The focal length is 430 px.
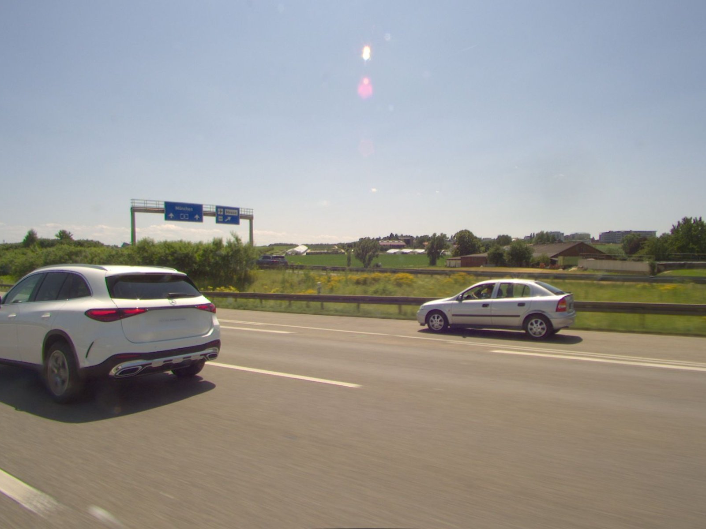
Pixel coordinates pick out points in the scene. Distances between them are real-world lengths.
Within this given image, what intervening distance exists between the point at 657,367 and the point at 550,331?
9.48 ft

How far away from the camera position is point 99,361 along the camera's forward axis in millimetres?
4741

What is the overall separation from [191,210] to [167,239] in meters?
26.7

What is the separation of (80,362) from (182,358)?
59.1 inches

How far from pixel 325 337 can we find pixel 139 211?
54.6m

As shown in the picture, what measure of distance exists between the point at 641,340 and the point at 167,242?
34.4 meters

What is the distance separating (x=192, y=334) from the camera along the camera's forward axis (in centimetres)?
454

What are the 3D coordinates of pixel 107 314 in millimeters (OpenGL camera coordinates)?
(-2658, -520, -4753)

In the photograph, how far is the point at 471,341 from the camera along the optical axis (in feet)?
34.0

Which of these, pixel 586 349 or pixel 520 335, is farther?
pixel 520 335

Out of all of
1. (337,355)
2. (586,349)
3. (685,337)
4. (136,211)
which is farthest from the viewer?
(136,211)

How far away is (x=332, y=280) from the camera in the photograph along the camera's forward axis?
90.6 feet

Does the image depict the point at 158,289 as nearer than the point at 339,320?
Yes

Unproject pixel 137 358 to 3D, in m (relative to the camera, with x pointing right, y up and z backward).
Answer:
(-2.15, -0.90, -4.38)

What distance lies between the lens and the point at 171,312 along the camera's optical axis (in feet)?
14.7

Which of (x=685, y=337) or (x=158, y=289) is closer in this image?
(x=158, y=289)

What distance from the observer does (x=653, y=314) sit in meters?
11.7

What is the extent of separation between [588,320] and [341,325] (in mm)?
7147

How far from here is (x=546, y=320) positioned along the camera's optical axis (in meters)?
10.1

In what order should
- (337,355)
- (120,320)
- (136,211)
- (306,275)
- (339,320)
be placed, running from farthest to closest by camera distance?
(136,211)
(306,275)
(339,320)
(337,355)
(120,320)

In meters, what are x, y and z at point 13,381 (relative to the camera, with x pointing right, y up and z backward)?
(-4.68, -1.55, -6.06)

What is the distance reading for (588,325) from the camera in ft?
31.4

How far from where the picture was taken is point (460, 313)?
38.0ft
